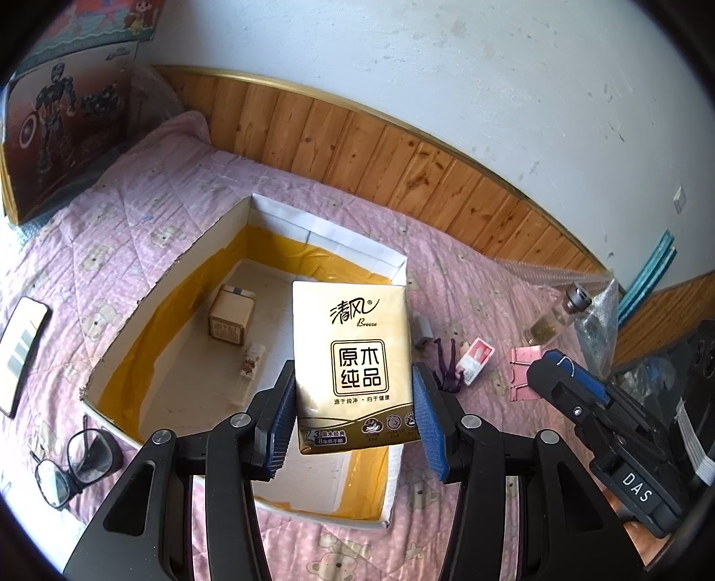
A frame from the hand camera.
How far is the surface at (583,324) from the surface at (120,361) in centimeters?
122.3 cm
Of the two, the surface at (120,361) and the surface at (393,307), which one is farther back?
the surface at (120,361)
what depth is the surface at (389,77) at
Use centimeters.
47.6 cm
